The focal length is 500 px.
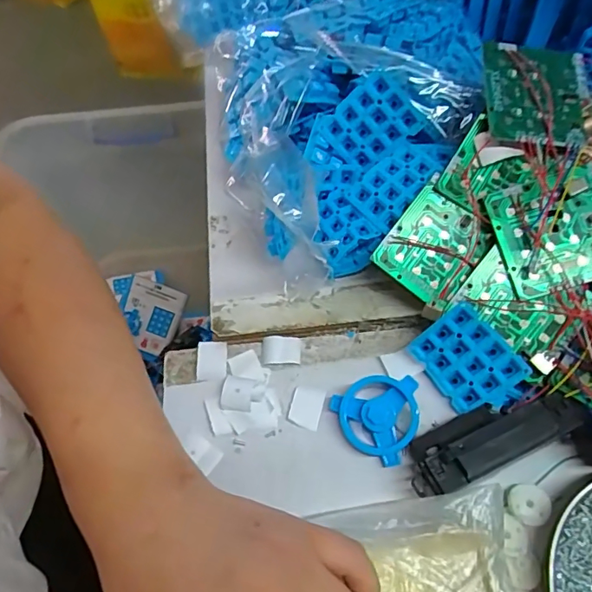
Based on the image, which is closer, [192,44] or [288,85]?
[288,85]

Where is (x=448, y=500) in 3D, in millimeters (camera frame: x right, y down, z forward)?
(81, 108, 265)

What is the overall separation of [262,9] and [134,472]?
1.421ft

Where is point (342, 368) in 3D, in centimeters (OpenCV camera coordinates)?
(3.2, 5.0, 34.6)

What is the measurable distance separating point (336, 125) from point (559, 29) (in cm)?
26.0

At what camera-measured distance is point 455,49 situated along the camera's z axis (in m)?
0.385

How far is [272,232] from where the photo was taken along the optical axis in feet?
1.154

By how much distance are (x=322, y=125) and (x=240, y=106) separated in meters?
0.077

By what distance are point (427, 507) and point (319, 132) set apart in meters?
0.255

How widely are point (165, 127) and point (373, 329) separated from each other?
0.809m

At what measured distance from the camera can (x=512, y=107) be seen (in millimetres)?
326

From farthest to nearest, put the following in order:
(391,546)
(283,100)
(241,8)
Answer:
(241,8), (283,100), (391,546)

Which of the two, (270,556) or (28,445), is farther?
(28,445)

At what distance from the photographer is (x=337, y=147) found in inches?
14.56

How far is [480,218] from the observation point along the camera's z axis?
0.336 m

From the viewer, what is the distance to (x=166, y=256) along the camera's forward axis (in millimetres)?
1259

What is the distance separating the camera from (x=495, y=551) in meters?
0.258

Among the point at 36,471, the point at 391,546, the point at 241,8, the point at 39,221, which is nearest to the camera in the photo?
the point at 391,546

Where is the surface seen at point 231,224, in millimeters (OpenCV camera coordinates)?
(-51, -57, 404)

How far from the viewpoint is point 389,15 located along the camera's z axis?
0.391m

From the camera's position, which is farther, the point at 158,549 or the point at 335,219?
the point at 335,219

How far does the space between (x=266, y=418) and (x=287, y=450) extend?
24mm

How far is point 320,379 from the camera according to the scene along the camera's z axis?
1.115 feet
